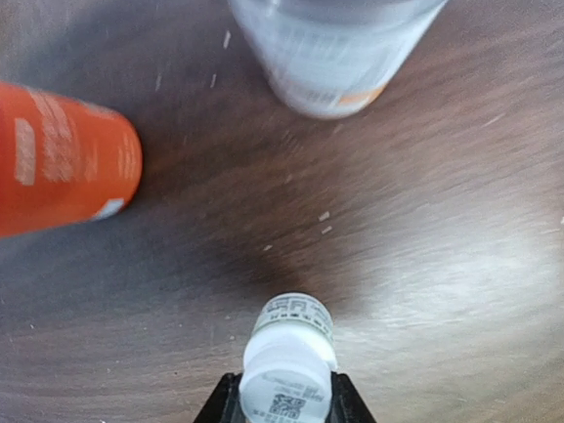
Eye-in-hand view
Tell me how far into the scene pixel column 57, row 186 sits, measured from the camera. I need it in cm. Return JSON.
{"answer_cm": 9.2}
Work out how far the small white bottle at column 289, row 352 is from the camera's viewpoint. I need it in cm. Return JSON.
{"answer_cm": 8.0}
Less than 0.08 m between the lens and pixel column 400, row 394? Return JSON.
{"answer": false}
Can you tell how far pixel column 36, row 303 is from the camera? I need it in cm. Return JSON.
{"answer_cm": 16.7}
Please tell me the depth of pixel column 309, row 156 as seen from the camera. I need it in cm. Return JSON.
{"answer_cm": 14.2}
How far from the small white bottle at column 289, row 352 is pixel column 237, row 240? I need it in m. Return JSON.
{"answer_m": 0.076}
